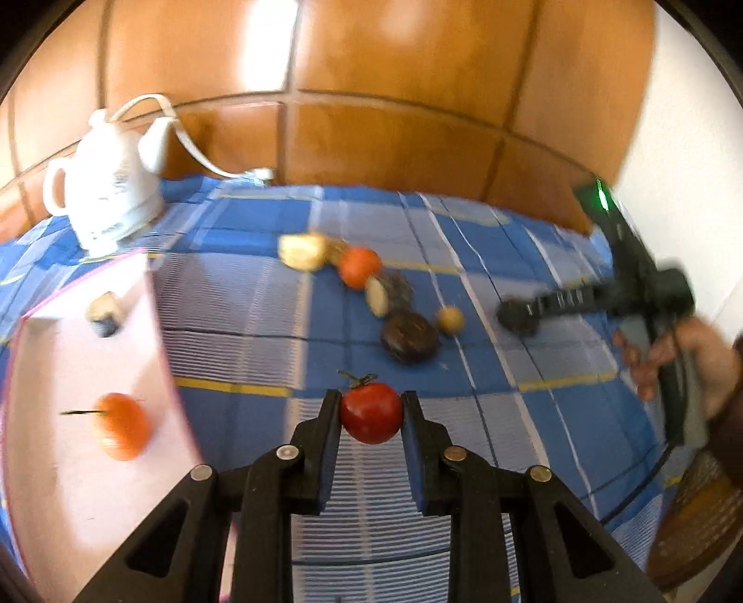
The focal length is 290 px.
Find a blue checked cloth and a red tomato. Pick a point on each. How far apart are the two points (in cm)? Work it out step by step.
Blue checked cloth: pixel (259, 336), depth: about 20.7 cm
Red tomato: pixel (372, 407), depth: about 10.5 cm
Gap across the image: about 8.8 cm
Depth gap = 20.7 - 10.5 = 10.2 cm
Straight-line distance = sqrt(gap across the image^2 + depth gap^2) = sqrt(8.8^2 + 10.2^2) = 13.5 cm
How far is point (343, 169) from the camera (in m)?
0.44
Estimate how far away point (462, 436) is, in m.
0.18
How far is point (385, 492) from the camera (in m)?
0.14
